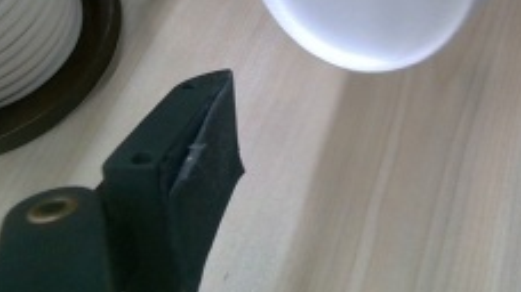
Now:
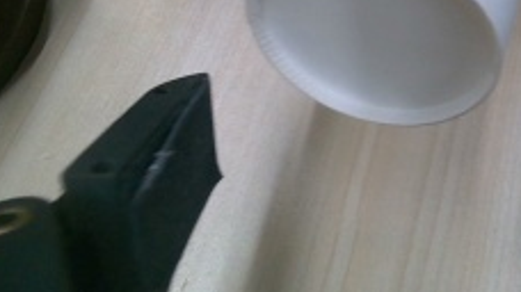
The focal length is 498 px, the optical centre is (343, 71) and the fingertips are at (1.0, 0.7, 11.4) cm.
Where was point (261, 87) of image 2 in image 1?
[297, 111]
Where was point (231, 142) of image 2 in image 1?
[269, 156]
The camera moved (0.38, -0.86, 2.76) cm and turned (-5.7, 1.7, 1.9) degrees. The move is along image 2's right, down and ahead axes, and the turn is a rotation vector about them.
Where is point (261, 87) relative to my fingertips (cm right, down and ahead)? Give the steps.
Same point in image 1: (297, 111)
Lens distortion: small
With the camera's turn undone = (297, 111) rotated by (5.7, -1.7, -1.9) degrees = (283, 63)
Parallax in y = 63 - 87 = -24 px
Pixels from centre = 63 - 71 = -8 px
Depth = (focal length × move down - pixels from centre × move ahead) / parallax = (498 × (-0.86) - (-8) × 2.76) / (-24) = (-428.28 - (-22.08)) / (-24) = -406.2 / (-24) = 16.9 cm
Right of the camera = (x - centre x) × depth / focal length = (261 - 343) × 16.9 / 498 = -2.8 cm
Down from the camera = (y - centre y) × depth / focal length = (87 - 71) × 16.9 / 498 = 0.5 cm
Offset = (right, down, depth) - fingertips = (-2.8, 0.5, 16.9) - (1.0, 0.7, 11.4) = (-3.8, -0.2, 5.5) cm
Between the fingers? no
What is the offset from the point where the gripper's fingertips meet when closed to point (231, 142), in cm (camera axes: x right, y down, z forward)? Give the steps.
Same point in image 1: (269, 156)
Lens distortion: small
With the camera's turn undone = (269, 156) rotated by (5.7, -1.7, -1.9) degrees = (257, 109)
Parallax in y = 109 - 142 = -33 px
Pixels from centre = 109 - 71 = 38 px
Depth = (focal length × move down - pixels from centre × move ahead) / parallax = (498 × (-0.86) - 38 × 2.76) / (-33) = (-428.28 - 104.88) / (-33) = -533.16 / (-33) = 16.2 cm
Right of the camera = (x - centre x) × depth / focal length = (231 - 343) × 16.2 / 498 = -3.6 cm
Down from the camera = (y - centre y) × depth / focal length = (142 - 71) × 16.2 / 498 = 2.3 cm
Offset = (right, down, depth) - fingertips = (-3.6, 2.3, 16.2) - (1.0, 0.7, 11.4) = (-4.6, 1.6, 4.8) cm
Between the fingers? no
